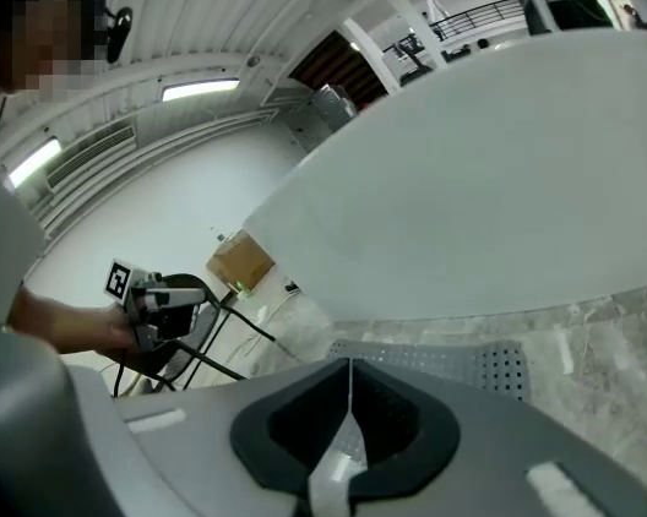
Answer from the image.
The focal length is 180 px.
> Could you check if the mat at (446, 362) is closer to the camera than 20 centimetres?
no
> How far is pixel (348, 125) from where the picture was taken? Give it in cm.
It's roughly 28.5 centimetres from the lens.
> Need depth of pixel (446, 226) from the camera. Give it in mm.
310 millimetres from the camera.
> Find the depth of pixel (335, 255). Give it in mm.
Roughly 527 millimetres from the viewpoint.
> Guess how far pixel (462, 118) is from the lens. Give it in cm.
19.0 centimetres from the camera.
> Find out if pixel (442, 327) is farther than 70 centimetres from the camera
no
